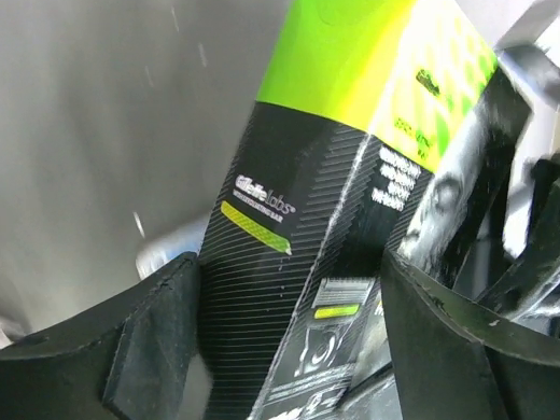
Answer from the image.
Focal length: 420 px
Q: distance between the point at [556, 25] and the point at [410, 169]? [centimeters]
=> approx. 6.9 cm
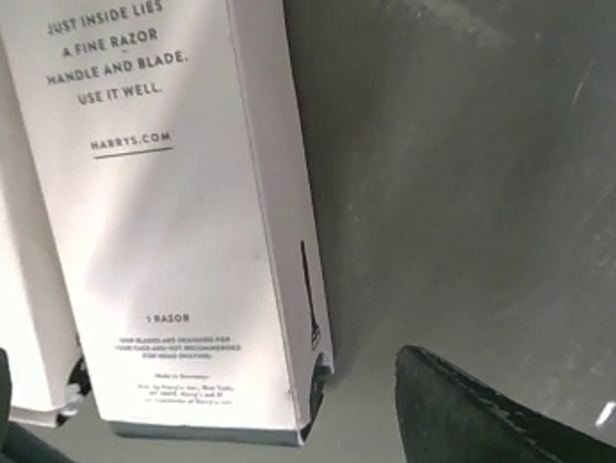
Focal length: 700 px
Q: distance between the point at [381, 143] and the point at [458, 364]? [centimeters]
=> approx. 6.1 cm
